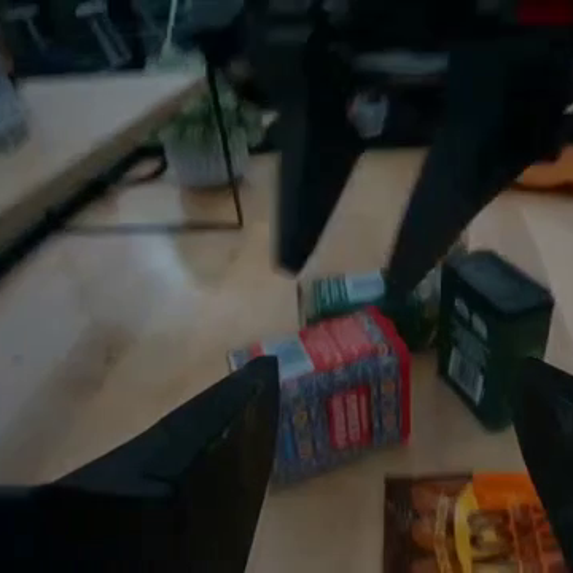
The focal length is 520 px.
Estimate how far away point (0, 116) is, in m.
0.273
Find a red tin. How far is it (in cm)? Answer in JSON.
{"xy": [344, 390], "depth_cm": 23.8}
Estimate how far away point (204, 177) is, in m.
0.579
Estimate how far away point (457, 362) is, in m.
0.290
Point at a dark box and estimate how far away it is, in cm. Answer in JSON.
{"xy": [489, 333], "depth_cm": 25.1}
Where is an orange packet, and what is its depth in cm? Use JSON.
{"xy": [468, 522], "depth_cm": 23.1}
